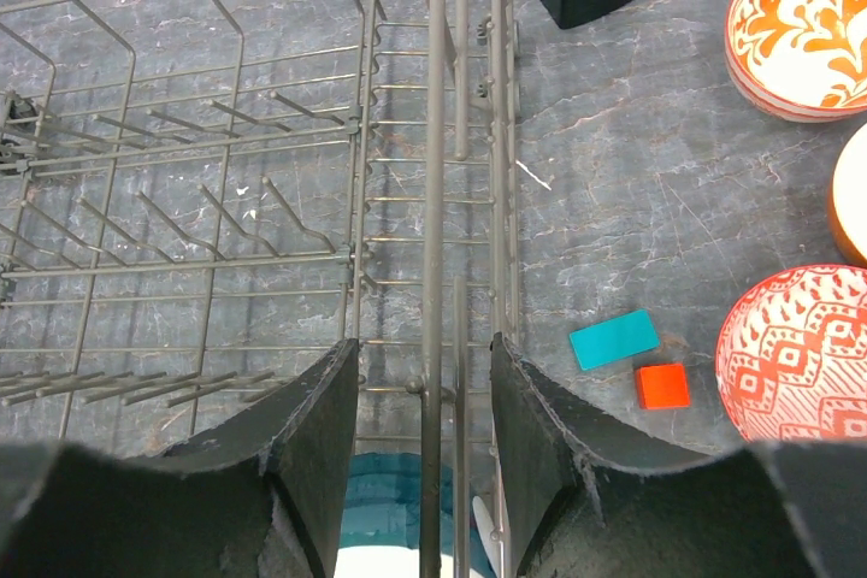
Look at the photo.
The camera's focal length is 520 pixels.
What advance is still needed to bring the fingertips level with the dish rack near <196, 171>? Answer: Around 28.9 centimetres forward.
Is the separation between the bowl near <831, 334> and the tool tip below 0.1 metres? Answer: No
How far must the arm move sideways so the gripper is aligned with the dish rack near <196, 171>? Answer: Something like 20.4 centimetres to the left.
